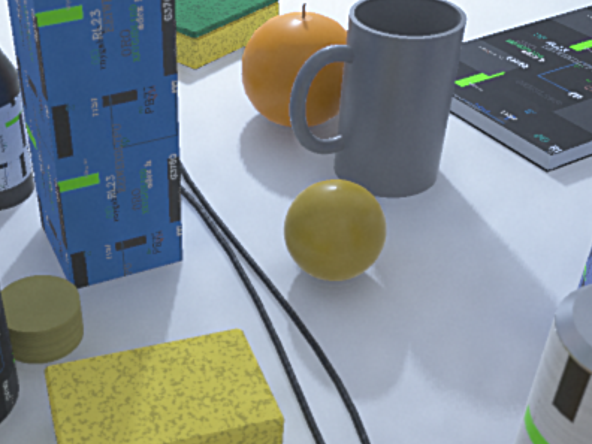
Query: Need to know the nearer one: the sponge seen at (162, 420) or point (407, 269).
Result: The sponge seen at (162, 420).
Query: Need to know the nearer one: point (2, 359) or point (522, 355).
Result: Point (2, 359).
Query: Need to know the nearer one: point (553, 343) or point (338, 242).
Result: Point (553, 343).
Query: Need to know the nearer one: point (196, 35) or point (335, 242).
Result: Point (335, 242).
